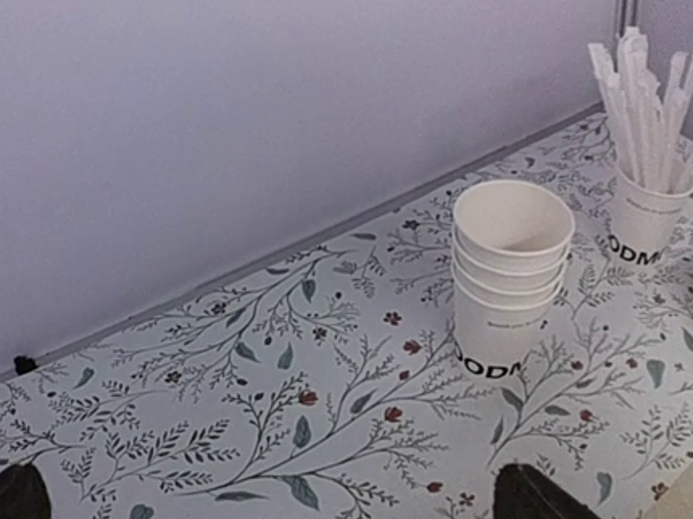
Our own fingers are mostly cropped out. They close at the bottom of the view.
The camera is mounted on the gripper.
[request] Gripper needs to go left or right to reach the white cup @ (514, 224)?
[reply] right
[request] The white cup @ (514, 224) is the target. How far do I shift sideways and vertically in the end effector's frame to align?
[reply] right by 18.8 cm and down by 8.1 cm
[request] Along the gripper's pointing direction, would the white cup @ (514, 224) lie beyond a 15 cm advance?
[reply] yes
